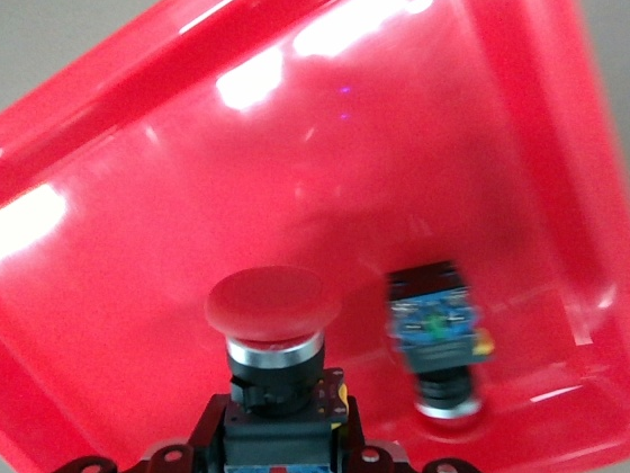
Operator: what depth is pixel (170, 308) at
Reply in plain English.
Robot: The depth of pixel (170, 308) is 22.7 cm.
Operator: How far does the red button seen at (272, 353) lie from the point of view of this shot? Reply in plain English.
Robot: The red button seen at (272, 353) has a depth from the camera of 11.8 cm.
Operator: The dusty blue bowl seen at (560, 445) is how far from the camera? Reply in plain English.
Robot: I don't see the dusty blue bowl anywhere in the frame.
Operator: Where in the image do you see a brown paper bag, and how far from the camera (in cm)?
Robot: There isn't a brown paper bag in this view.
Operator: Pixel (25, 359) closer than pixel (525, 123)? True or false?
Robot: False
